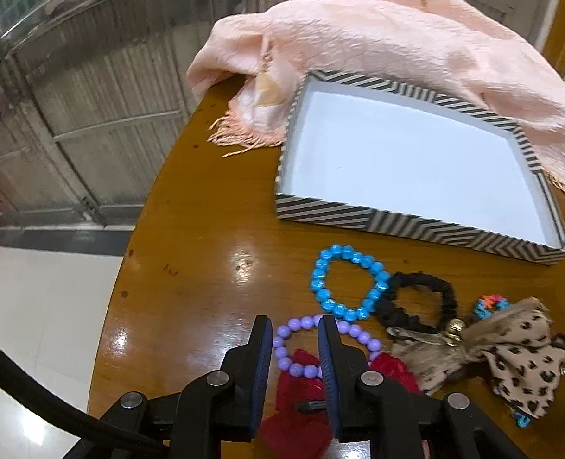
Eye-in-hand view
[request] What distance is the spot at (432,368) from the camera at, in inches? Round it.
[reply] Somewhere near 6 in.
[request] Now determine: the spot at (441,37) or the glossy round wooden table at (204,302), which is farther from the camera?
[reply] That would be the spot at (441,37).
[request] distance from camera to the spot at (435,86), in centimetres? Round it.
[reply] Maybe 31 cm.
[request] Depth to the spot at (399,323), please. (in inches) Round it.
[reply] It's about 7 in away.
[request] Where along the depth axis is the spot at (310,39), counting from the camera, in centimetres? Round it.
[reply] It's 31 cm away.
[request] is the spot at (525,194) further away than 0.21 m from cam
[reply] Yes.
